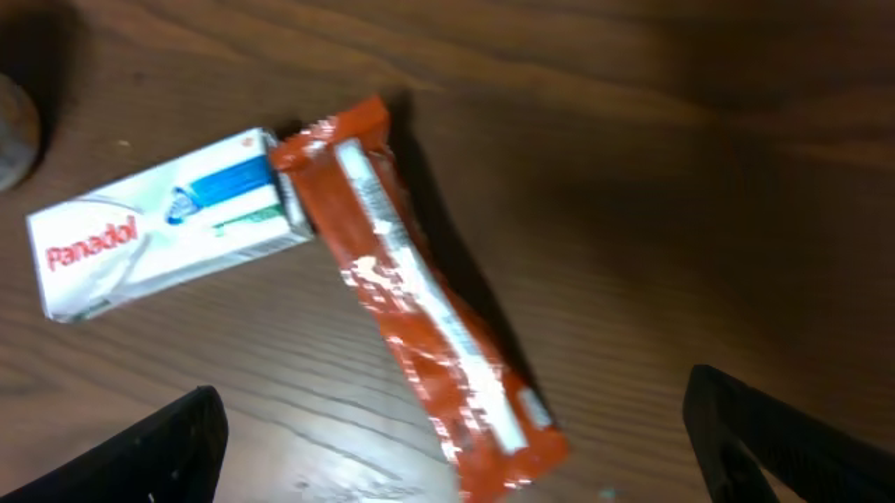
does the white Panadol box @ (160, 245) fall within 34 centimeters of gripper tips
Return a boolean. True
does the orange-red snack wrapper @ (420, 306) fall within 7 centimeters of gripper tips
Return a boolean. False
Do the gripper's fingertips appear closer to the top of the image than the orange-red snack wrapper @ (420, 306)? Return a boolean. False
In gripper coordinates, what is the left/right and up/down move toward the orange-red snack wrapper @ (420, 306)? Left 1.0 centimeters; down 2.6 centimeters
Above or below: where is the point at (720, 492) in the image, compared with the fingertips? Below
